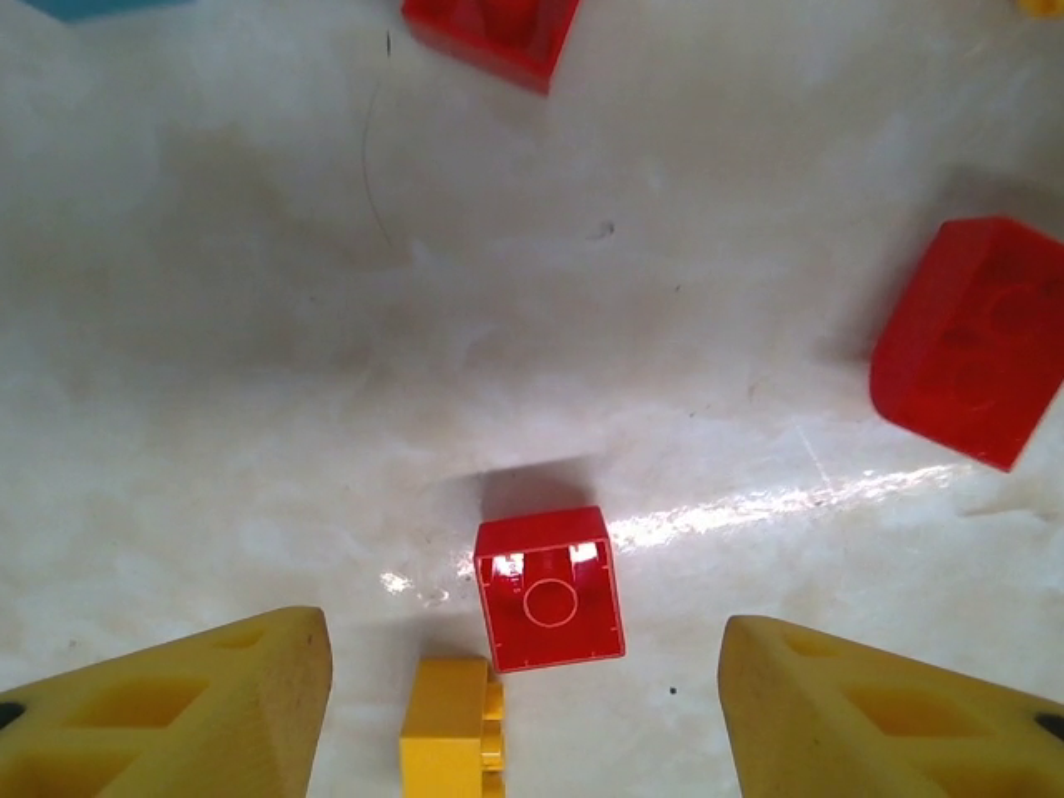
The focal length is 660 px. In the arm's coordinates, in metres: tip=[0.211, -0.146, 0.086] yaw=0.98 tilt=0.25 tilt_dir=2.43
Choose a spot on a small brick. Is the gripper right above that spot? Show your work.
Small brick: pixel (549, 589)
Where the gripper would land: (517, 476)
Error right in the picture ≈ 0.007 m
Error up in the picture ≈ -0.021 m
Picture right, in the arm's axes = (cos(yaw), sin(yaw)) = (cos(0.98), sin(0.98)) = (0.557, 0.830)
Picture up, in the arm's axes = (-sin(yaw), cos(yaw)) = (-0.830, 0.557)
Move = error right * picture right + error up * picture up = 0.007 * (0.557, 0.830) + (-0.021) * (-0.830, 0.557) = (0.021, -0.006) m
New position = tip + move = (0.211, -0.146) + (0.021, -0.006) = (0.232, -0.152) m
Distance to move = sqrt(0.021^2 + (-0.006)^2) = 0.022 m
Lined up (within 0.02 m)? 0.022 >= 0.02, so no
